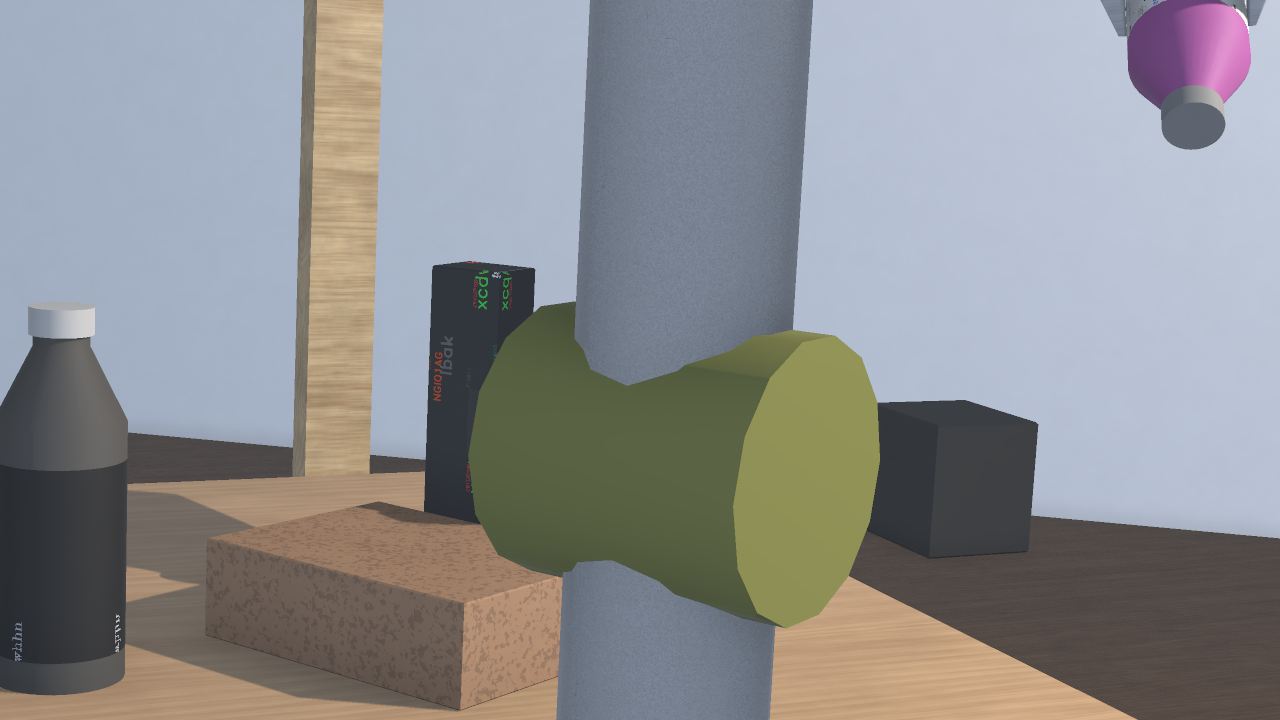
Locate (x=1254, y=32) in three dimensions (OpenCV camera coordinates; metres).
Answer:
(1.285, -0.685, 4.310)

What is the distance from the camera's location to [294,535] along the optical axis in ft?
3.492

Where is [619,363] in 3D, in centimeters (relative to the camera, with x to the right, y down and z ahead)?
(-0.7, 0.1, 66.7)

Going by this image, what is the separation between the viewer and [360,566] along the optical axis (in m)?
1.009

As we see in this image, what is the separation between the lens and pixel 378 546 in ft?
3.446

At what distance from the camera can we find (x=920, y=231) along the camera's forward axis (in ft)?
14.792

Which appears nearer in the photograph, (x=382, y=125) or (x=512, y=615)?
(x=512, y=615)

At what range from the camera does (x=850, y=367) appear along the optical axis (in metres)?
0.686

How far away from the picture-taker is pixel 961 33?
14.544 ft

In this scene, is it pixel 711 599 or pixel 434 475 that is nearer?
pixel 711 599

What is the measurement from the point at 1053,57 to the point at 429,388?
3.472 m

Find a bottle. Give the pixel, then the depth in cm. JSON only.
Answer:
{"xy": [62, 513], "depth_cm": 94.2}

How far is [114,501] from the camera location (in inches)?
37.76

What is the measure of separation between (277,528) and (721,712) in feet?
1.481

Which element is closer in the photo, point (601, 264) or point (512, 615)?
point (601, 264)

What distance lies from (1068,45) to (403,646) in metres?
3.654

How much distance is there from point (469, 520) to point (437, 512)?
2.1cm

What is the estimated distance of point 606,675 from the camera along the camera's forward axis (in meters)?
0.681
